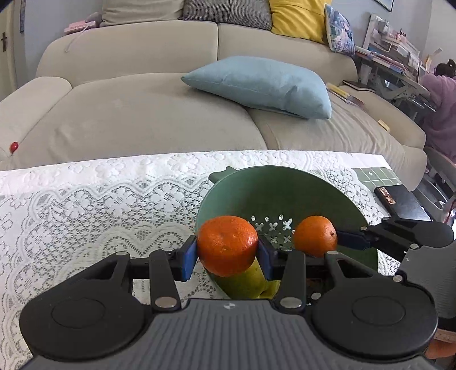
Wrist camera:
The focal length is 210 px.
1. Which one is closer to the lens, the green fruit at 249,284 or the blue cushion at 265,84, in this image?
The green fruit.
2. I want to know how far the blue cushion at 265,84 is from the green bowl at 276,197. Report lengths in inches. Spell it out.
Sixteen inches.
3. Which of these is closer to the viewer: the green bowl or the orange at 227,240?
The orange.
